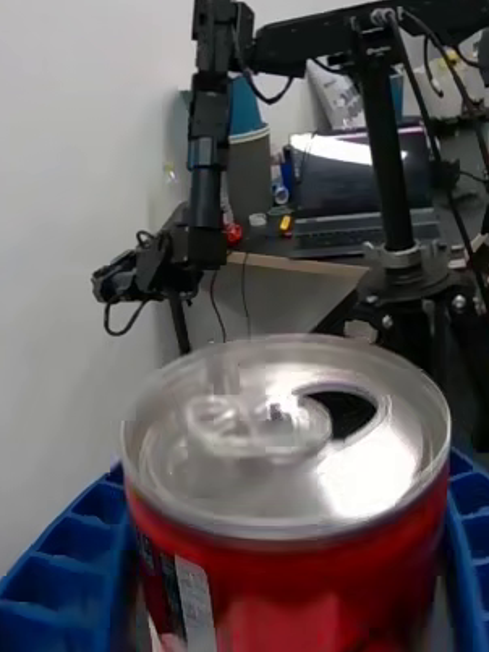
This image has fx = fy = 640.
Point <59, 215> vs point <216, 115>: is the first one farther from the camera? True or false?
True.
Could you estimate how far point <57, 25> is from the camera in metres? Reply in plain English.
1.35 metres, roughly.
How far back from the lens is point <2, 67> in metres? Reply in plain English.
1.27 metres or so.
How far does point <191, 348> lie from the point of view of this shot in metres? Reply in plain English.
Around 1.93 metres.
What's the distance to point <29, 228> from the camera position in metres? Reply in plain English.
Depth: 1.40 metres.
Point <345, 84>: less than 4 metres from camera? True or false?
True.
